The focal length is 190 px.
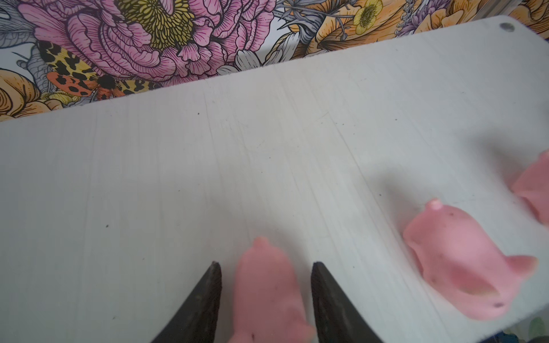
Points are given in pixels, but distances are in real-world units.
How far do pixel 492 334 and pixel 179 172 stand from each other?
18.1 cm

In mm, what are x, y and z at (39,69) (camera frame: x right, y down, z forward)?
(-346, -135, 291)

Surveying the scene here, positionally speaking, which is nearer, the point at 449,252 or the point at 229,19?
the point at 449,252

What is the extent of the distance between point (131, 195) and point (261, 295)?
9.7 centimetres

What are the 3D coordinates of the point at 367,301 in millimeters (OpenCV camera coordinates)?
(50, 64, 96)

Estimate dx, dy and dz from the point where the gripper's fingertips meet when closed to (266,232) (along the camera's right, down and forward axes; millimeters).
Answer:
(0, -15, 16)

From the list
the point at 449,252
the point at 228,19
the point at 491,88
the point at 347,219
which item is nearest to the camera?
the point at 449,252

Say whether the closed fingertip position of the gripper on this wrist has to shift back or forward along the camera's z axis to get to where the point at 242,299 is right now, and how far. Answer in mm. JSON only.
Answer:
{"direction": "back", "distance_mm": 18}

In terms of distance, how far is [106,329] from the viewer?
3.57 inches

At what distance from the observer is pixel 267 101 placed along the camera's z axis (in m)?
0.152

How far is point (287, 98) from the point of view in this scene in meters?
0.153

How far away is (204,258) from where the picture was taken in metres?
0.104

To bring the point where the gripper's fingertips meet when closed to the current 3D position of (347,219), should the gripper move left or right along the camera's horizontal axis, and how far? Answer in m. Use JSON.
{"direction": "right", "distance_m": 0.048}

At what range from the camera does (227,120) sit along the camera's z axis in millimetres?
143

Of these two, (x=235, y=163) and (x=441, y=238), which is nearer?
(x=441, y=238)

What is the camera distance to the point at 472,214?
0.377 feet

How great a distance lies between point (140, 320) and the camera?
92 mm

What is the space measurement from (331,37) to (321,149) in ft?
1.205

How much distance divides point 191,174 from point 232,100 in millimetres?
64

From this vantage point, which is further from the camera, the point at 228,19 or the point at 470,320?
the point at 228,19

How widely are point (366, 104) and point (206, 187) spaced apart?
13.3cm

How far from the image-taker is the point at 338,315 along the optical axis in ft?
0.209

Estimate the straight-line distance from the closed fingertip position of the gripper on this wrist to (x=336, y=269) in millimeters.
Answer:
38

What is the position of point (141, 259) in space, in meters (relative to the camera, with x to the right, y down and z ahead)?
(-0.068, 0.048, 0.104)

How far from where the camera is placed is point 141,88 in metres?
0.364

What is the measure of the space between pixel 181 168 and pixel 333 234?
10.2 cm

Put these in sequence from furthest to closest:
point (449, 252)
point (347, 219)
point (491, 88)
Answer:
point (491, 88), point (347, 219), point (449, 252)
